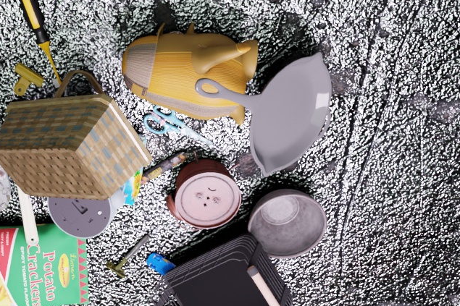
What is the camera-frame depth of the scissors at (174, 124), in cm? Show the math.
Edge pixels: (142, 125), (213, 143)
Real size parallel to the image plane: about 12.9 cm
Apparent size = sqrt((213 - 142)^2 + (143 - 125)^2) = 73 px
Focal length: about 660 px
Depth = focal length * real size / apparent size = 660 * 12.9 / 73 = 116.6 cm
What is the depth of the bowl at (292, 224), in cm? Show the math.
Edge pixels: (247, 225), (327, 225)
Real size parallel to the image plane: about 14.9 cm
Apparent size = 327 - 247 = 80 px
Depth = focal length * real size / apparent size = 660 * 14.9 / 80 = 122.9 cm
